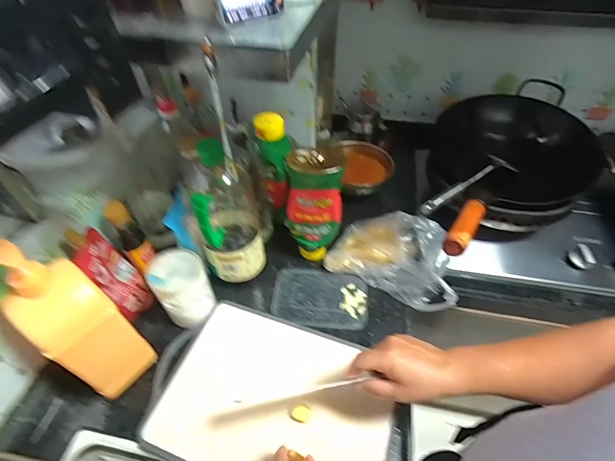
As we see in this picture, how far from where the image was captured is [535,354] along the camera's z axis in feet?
1.168

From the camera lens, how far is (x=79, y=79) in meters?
0.267

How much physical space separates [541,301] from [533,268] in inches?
2.52

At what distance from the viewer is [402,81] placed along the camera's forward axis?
0.905 metres

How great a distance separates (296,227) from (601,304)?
0.580 metres

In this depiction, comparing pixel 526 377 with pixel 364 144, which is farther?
pixel 364 144

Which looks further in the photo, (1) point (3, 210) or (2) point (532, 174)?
(2) point (532, 174)

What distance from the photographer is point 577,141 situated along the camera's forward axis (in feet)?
2.260

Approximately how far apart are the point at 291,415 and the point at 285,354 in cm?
9.9

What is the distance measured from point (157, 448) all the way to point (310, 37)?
684mm

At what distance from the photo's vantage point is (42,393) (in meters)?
0.489

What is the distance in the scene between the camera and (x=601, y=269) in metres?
0.649

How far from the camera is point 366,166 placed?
829mm

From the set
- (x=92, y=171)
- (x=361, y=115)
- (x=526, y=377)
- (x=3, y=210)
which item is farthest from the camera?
(x=361, y=115)

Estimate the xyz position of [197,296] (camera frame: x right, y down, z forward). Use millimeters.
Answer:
(-188, 113, 570)

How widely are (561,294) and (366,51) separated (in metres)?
0.717

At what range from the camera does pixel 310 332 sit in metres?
0.564

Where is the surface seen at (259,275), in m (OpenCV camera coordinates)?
(-0.095, 0.089, 0.654)

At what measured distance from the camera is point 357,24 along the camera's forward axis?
2.759ft

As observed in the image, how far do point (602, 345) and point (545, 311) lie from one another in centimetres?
32.1

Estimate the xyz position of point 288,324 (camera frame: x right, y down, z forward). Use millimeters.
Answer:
(-33, 162, 574)

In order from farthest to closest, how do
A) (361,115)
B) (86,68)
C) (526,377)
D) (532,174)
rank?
(361,115) > (532,174) > (526,377) > (86,68)
